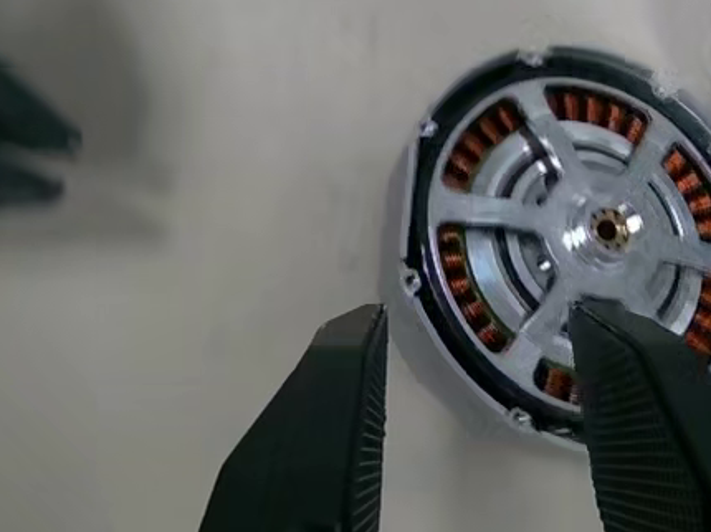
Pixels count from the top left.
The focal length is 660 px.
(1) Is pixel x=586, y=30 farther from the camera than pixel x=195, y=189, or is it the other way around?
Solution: pixel x=586, y=30
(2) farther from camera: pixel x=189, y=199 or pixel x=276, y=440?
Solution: pixel x=189, y=199
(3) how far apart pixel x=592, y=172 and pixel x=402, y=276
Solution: 5.2 cm
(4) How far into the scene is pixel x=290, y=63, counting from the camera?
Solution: 16.8 cm
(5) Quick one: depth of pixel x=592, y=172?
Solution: 14.9 cm
